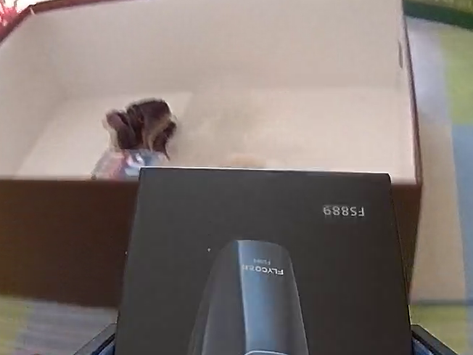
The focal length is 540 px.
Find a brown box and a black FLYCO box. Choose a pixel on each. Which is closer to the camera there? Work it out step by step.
Brown box: at (276, 72), depth ≈ 48.1 cm
Black FLYCO box: at (264, 351), depth ≈ 11.2 cm
Compare the depths: 11.2 < 48.1
Answer: black FLYCO box
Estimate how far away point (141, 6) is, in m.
0.450
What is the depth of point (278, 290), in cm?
12.6
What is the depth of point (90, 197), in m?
0.264
